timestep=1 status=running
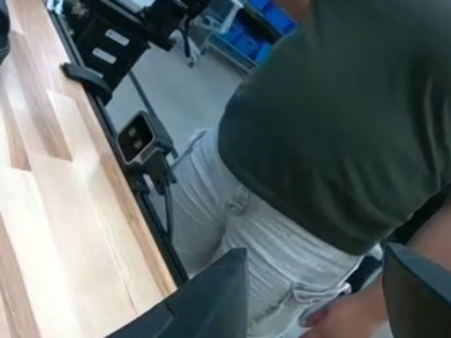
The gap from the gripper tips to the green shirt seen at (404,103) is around forty-five centimetres.
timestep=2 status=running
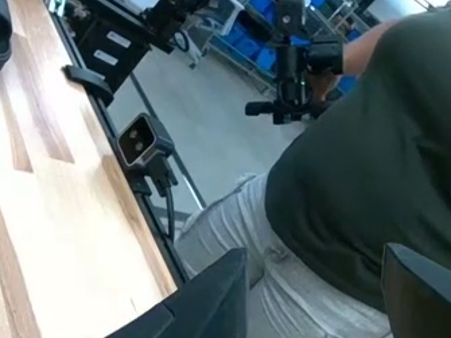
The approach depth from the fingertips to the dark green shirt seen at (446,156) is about thirty-eight centimetres.
